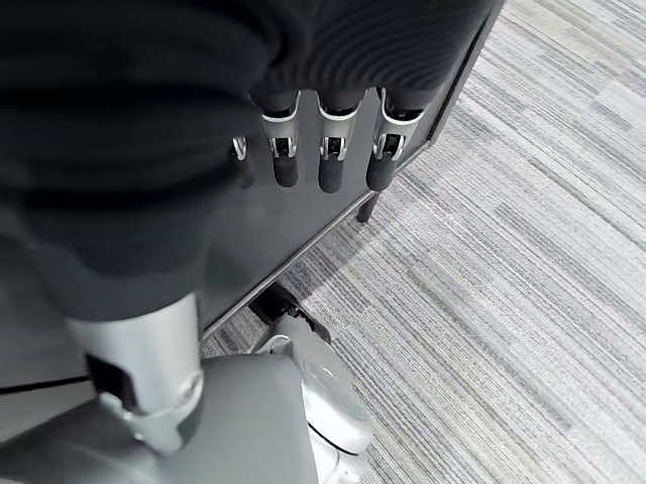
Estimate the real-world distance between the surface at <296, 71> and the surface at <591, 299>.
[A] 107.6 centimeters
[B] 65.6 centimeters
B

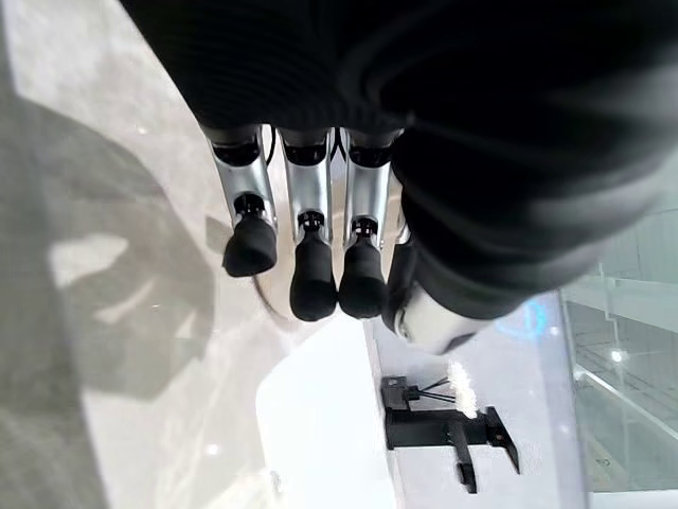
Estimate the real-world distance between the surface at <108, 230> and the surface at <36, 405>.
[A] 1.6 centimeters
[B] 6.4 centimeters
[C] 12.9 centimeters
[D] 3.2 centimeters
B

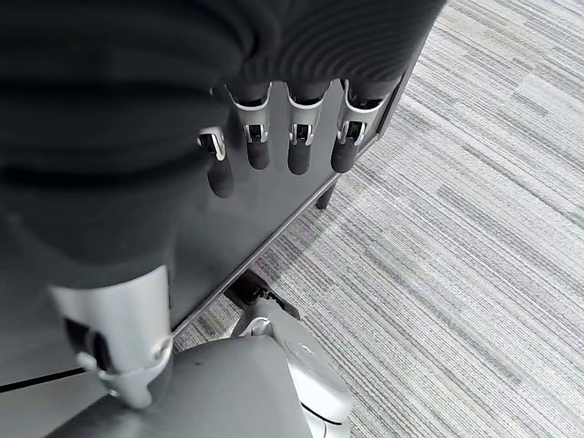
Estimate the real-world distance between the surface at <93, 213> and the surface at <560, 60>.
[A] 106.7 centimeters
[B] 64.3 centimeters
A

